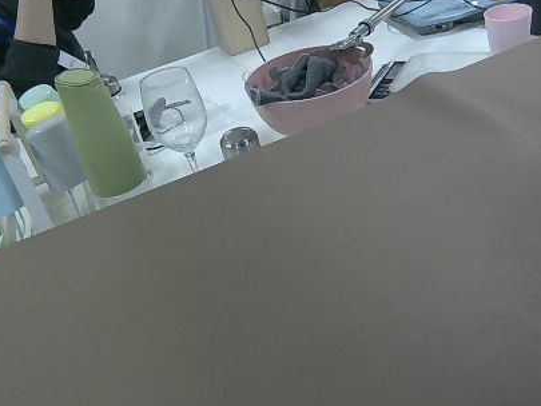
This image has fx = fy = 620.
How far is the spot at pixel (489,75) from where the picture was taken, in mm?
770
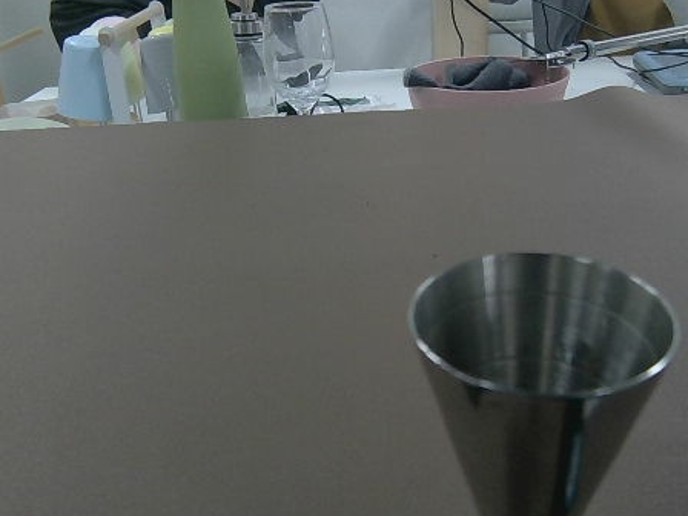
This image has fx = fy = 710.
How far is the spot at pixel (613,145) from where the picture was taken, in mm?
559
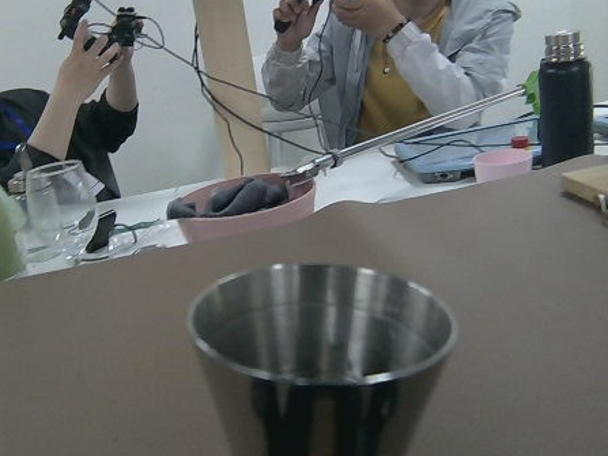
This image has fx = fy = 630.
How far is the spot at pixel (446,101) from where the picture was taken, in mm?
1331
